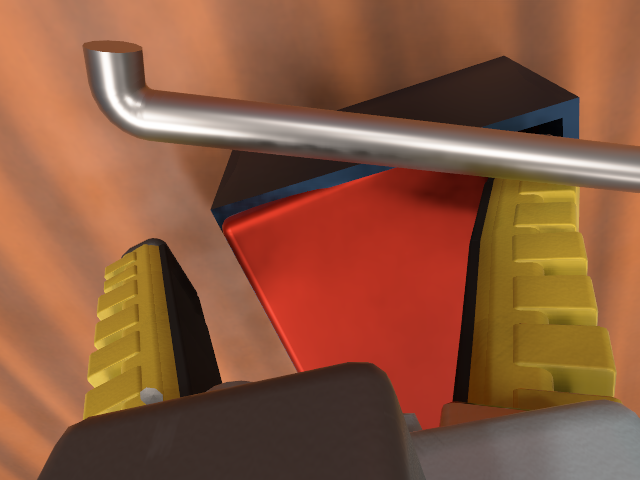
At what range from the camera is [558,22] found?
0.476 ft

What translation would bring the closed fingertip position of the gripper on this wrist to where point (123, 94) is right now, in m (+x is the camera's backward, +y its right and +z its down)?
(0.063, -0.040, -0.023)

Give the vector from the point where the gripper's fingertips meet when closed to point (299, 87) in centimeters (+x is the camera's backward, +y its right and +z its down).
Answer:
(-1.2, -1.1, -5.0)

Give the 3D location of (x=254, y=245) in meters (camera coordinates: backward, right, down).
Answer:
(-0.124, -0.018, 0.002)

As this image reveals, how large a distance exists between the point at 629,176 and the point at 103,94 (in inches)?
4.13

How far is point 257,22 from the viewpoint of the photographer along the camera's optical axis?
14.3 cm

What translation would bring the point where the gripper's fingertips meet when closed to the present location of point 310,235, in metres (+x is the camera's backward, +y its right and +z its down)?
(0.016, -0.007, 0.003)

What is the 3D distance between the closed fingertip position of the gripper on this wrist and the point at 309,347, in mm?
41

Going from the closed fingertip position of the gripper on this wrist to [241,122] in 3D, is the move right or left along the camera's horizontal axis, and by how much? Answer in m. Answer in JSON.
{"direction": "left", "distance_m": 0.019}

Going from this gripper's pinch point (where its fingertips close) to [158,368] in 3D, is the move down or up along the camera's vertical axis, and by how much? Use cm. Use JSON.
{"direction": "down", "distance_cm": 3.1}

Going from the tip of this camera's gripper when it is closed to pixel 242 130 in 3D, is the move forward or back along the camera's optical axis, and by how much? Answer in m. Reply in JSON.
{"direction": "back", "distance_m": 0.059}

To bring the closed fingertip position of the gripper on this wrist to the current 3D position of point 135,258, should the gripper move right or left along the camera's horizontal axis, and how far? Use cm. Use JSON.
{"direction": "left", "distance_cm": 6.0}

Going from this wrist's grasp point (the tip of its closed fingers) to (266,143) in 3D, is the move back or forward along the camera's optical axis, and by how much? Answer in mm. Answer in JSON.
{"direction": "back", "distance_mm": 57}

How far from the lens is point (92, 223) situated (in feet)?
0.601

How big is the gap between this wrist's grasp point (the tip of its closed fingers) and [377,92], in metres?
0.053

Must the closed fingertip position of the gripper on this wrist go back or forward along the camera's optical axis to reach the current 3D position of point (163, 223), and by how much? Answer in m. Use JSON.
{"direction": "forward", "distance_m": 0.042}

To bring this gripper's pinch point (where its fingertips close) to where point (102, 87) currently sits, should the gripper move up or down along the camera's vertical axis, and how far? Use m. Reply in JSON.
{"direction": "up", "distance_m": 0.024}

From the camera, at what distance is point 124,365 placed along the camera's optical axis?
9.6 centimetres
